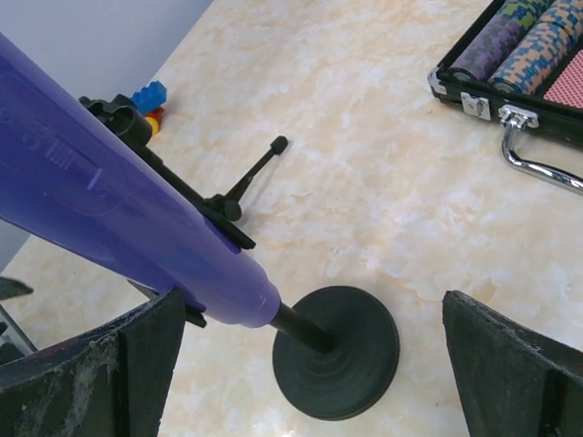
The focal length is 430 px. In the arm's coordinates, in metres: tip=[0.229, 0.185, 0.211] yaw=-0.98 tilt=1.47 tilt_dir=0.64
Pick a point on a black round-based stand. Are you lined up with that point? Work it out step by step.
Black round-based stand: pixel (337, 341)
Going straight down, the gripper lands at: (438, 413)
Error right in the picture: about -0.070 m
Error up in the picture: about 0.059 m
Picture right, in the arm's axes = (cos(yaw), sin(yaw)) = (cos(-0.98), sin(-0.98)) = (0.557, -0.830)
Picture up, in the arm's axes = (-sin(yaw), cos(yaw)) = (0.830, 0.557)
Move = error right * picture right + error up * picture up = -0.070 * (0.557, -0.830) + 0.059 * (0.830, 0.557) = (0.010, 0.091) m
New position = tip + move = (0.229, 0.185) + (0.010, 0.091) = (0.239, 0.276) m
Length of the move = sqrt(0.010^2 + 0.091^2) = 0.092 m
Lined up (within 0.02 m)? 0.092 >= 0.02, so no
